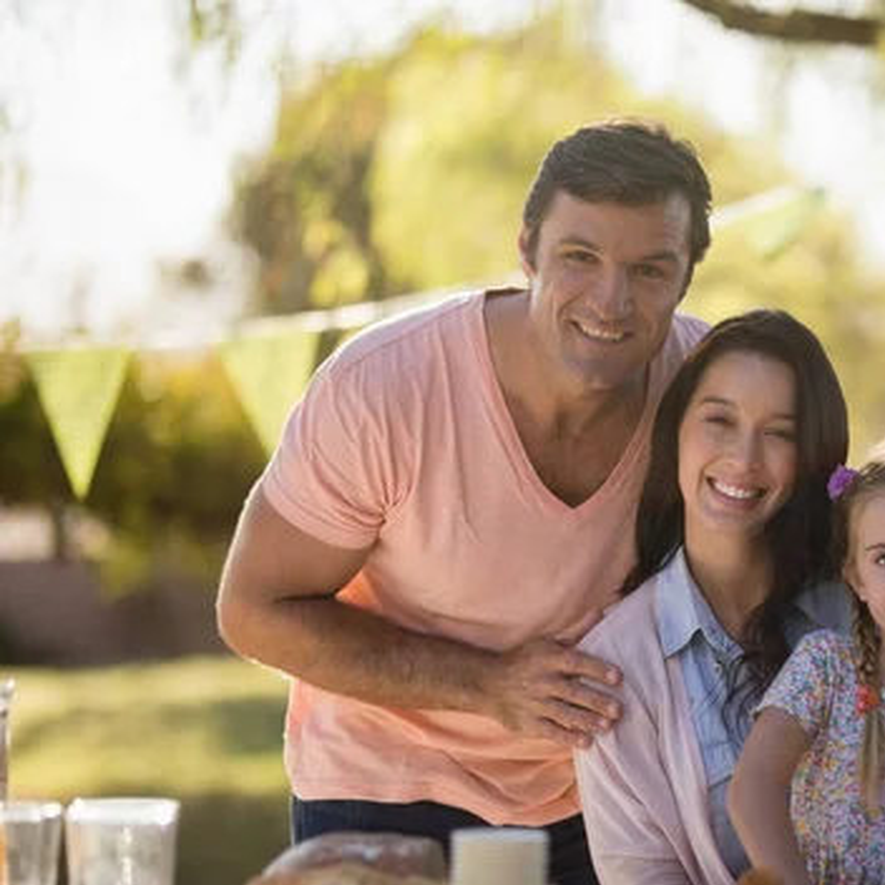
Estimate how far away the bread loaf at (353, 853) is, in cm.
255.5
